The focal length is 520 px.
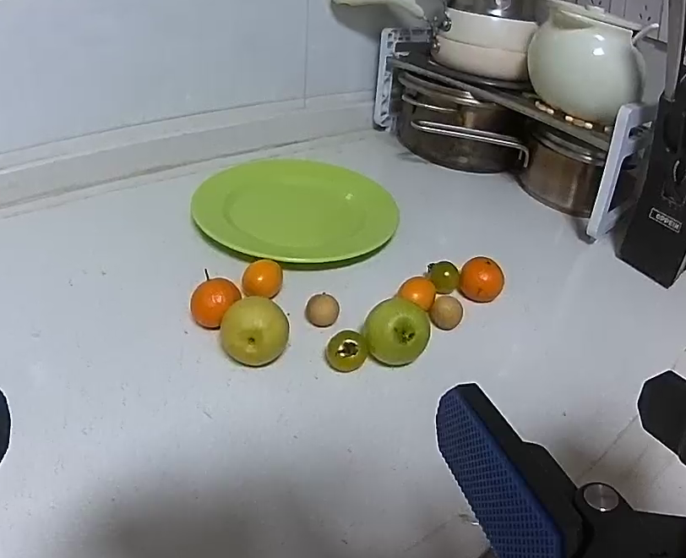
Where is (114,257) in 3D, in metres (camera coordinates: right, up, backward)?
(-0.217, 0.019, -0.463)

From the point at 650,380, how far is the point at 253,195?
503 mm

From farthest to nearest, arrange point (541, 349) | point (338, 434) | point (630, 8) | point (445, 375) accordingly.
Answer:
point (630, 8) > point (541, 349) > point (445, 375) > point (338, 434)

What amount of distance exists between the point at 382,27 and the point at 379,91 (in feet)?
0.345

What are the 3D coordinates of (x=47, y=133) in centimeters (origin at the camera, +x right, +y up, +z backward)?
(-34.2, 17.1, -52.1)

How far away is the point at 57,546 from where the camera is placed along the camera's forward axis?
0.231m

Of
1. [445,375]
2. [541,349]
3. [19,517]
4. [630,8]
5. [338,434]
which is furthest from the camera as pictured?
[630,8]

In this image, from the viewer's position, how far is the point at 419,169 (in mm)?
709

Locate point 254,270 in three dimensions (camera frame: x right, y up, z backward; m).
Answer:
(-0.073, 0.007, -0.427)

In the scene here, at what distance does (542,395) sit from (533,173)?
0.374 m

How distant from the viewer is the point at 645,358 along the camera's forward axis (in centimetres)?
42.5

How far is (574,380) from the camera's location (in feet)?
1.298

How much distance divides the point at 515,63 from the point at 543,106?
9.1 cm

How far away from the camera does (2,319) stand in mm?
369

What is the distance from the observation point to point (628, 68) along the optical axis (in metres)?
0.496

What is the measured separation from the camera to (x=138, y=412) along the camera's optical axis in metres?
0.323

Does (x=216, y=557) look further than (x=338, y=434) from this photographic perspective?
No

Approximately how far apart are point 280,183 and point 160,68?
0.207 meters

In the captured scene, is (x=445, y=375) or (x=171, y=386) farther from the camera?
(x=445, y=375)

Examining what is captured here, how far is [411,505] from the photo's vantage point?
0.295m

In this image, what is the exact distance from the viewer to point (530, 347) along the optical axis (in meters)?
0.426

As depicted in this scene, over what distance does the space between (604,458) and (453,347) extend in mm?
155

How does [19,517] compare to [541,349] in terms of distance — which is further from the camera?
[541,349]
